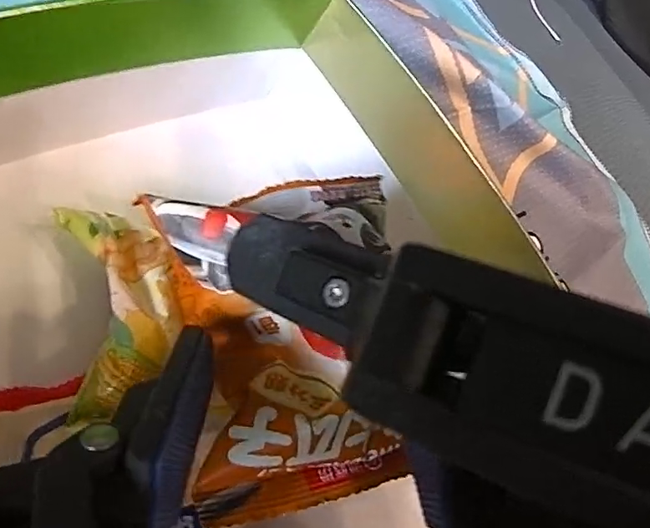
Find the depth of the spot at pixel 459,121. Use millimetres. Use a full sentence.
Along the camera's viewing axis, the spot at pixel 459,121 is 302 millimetres out.
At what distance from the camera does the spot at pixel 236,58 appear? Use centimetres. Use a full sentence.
The spot at pixel 236,58 lies at roughly 18.3 centimetres from the camera.
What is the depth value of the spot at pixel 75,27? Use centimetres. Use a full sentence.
Measured from the camera, the spot at pixel 75,27 is 12.1 centimetres away.
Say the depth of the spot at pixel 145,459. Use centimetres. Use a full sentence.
Seen from the camera, the spot at pixel 145,459 lies at a depth of 7.3 centimetres.
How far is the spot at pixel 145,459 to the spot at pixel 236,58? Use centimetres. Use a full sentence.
Taking depth into account, the spot at pixel 145,459 and the spot at pixel 236,58 are 15.5 centimetres apart.
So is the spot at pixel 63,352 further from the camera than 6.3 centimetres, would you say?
Yes
